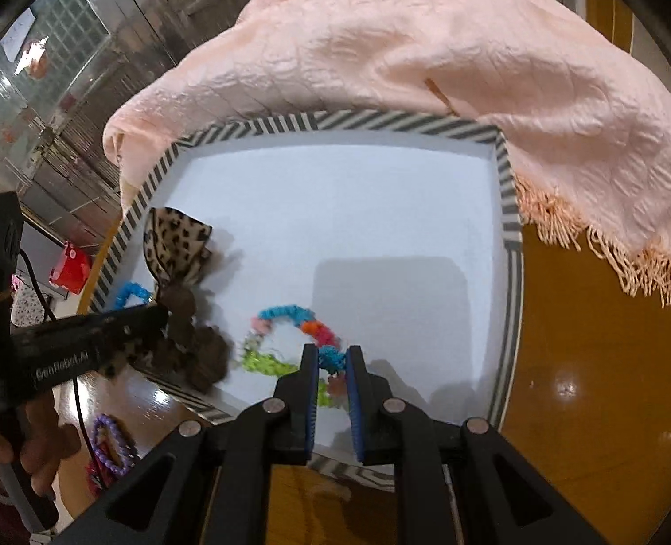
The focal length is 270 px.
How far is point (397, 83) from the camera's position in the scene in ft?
0.599

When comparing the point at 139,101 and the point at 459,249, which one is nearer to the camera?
the point at 459,249

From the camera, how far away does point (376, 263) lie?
0.169 m

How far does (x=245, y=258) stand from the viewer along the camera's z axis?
195 millimetres

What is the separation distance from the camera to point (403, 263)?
0.539 ft

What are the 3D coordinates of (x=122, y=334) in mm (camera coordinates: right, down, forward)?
(-125, 35, 120)

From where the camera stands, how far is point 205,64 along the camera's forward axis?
0.173 metres

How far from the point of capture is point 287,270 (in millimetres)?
182

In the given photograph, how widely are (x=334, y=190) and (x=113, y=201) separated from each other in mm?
1372

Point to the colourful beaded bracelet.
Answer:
[291, 317]

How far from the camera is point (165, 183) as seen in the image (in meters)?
0.253

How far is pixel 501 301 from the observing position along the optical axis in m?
0.131

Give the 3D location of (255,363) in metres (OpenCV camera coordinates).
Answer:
(-0.050, 0.057, 0.158)

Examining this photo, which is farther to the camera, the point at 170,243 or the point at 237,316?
the point at 237,316

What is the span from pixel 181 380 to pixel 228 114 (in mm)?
232

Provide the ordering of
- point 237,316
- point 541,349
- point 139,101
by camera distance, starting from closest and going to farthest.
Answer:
point 541,349
point 237,316
point 139,101

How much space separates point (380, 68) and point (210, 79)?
0.478ft

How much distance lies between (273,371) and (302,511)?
3.69 inches
